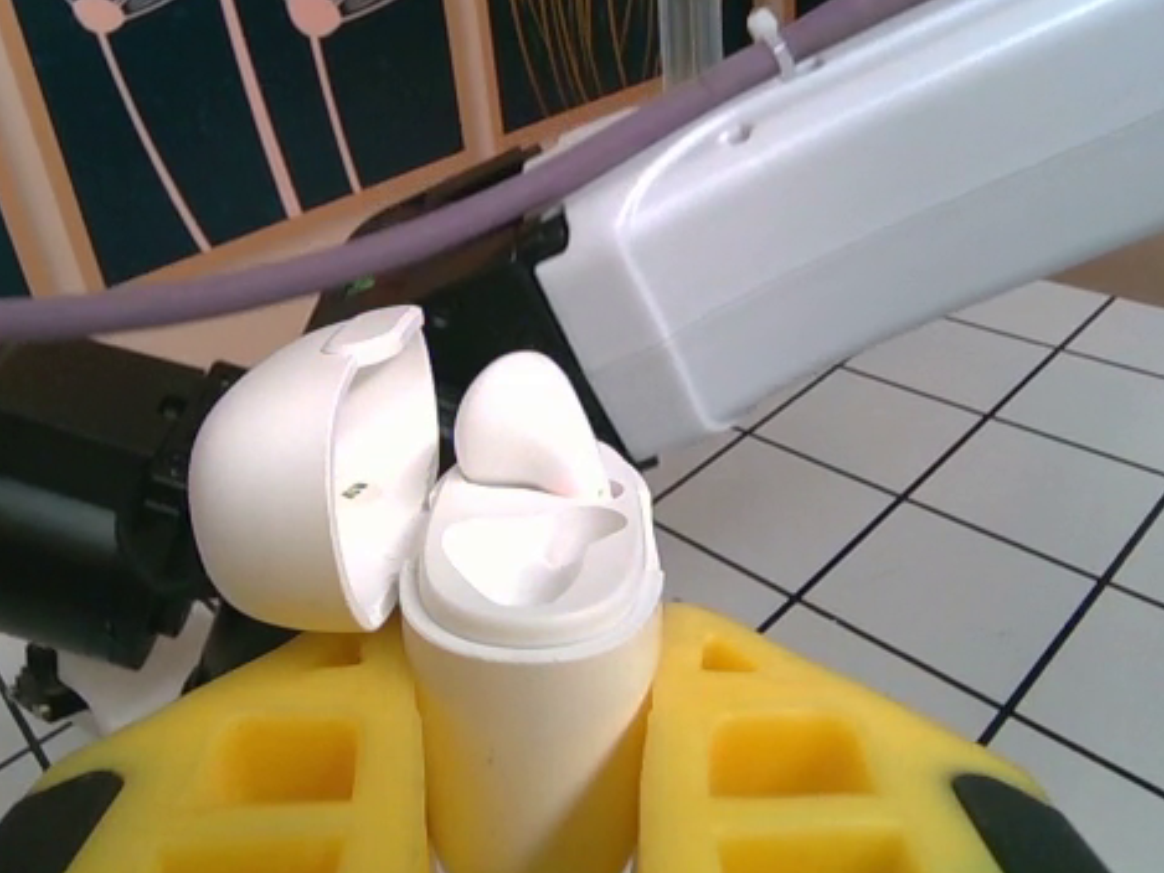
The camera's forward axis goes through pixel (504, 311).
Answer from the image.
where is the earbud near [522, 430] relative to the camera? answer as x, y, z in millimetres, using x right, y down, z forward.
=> (2, 11, 90)
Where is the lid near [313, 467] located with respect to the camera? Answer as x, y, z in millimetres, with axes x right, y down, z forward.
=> (-14, 11, 71)
